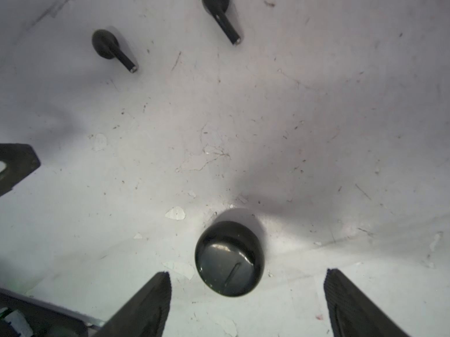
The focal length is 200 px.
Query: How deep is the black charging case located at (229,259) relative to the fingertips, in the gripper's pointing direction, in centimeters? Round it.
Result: Roughly 3 cm
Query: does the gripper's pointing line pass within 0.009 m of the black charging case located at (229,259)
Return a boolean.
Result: False
